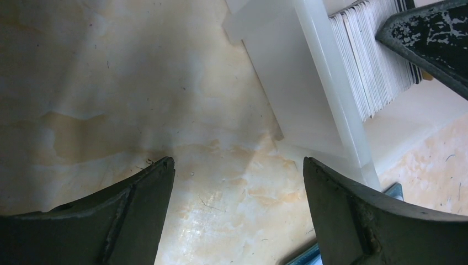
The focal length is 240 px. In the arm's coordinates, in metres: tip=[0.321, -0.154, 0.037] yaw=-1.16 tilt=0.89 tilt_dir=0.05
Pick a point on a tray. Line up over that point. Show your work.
Tray: pixel (297, 83)
Going straight down, the gripper lands at: (224, 157)
Gap right in the picture ≈ 0.023 m
Gap up in the picture ≈ 0.047 m
Picture right, in the arm's axes = (cos(yaw), sin(yaw)) = (cos(-1.16), sin(-1.16)) = (0.399, -0.917)
Picture up, in the arm's axes = (-sin(yaw), cos(yaw)) = (0.917, 0.399)
Move = gap right * picture right + gap up * picture up = 0.023 * (0.399, -0.917) + 0.047 * (0.917, 0.399) = (0.052, -0.002) m
New position = tip + move = (0.321, -0.154) + (0.052, -0.002) = (0.373, -0.156) m
Distance to move = sqrt(0.052^2 + (-0.002)^2) = 0.052 m
Lined up to begin with (within 0.02 m)? 0.052 >= 0.02, so no
